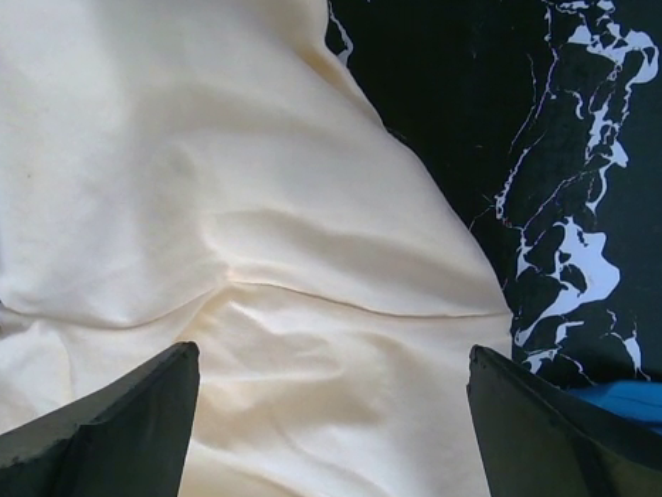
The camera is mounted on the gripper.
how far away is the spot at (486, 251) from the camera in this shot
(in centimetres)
21.3 cm

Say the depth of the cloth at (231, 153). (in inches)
7.3 in

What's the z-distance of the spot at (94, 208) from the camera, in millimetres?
191 mm

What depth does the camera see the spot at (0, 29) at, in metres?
0.173 m

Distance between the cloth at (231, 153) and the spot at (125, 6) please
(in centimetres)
5.2 cm

